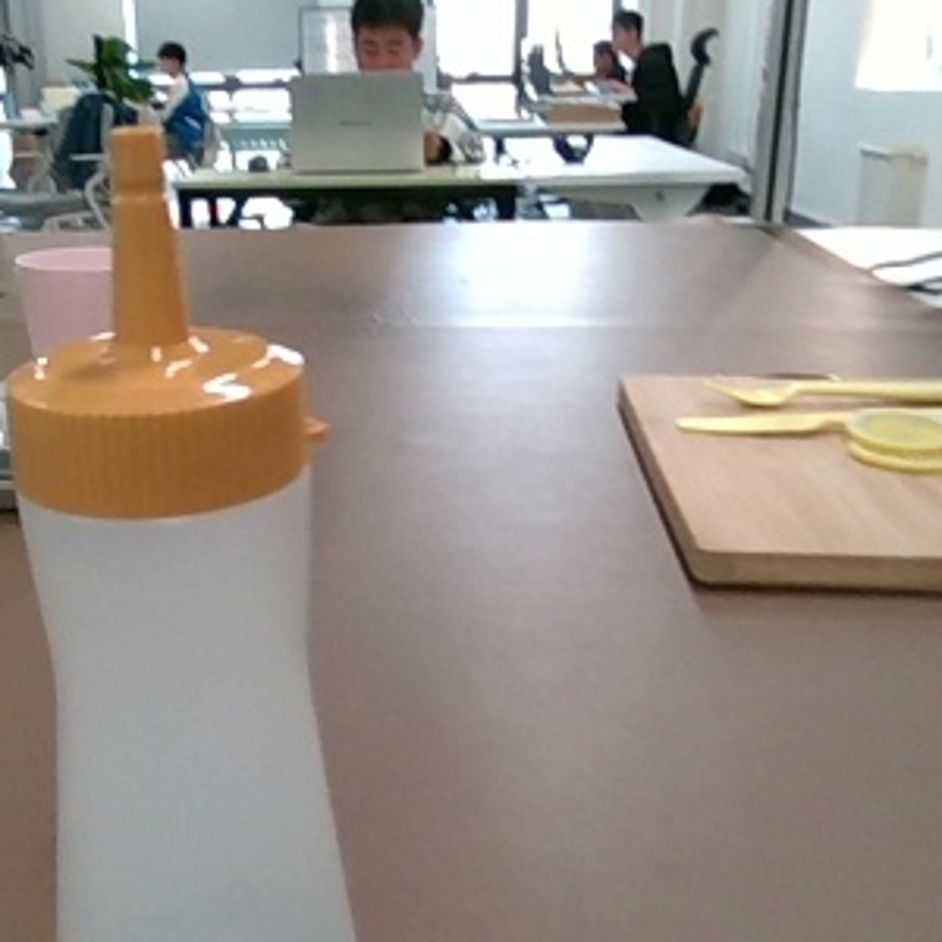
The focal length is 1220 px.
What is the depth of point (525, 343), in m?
0.998
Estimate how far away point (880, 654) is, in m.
0.456
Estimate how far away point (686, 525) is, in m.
0.546
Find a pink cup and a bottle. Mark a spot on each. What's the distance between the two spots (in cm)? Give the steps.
Pink cup: pixel (61, 281), depth ≈ 59.8 cm
Bottle: pixel (158, 431), depth ≈ 19.8 cm
Offset across the image ≈ 15.7 cm
Depth offset = 59.8 − 19.8 = 40.0 cm
Distance = √(offset across the image² + depth offset²) = √(15.7² + 40.0²) = 43.0 cm
